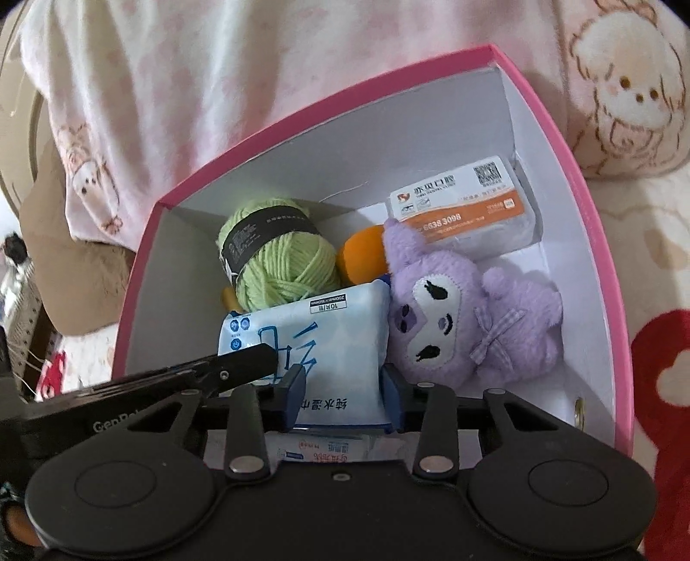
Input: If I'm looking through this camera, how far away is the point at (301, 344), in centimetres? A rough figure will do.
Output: 16
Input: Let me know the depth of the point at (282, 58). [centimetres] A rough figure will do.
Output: 19
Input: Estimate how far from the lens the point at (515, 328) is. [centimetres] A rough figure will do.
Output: 15
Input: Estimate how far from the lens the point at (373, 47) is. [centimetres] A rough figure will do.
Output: 18
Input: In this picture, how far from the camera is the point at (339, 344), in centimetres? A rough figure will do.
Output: 14
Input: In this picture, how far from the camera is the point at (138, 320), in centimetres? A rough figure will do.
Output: 21
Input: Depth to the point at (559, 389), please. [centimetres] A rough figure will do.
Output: 15
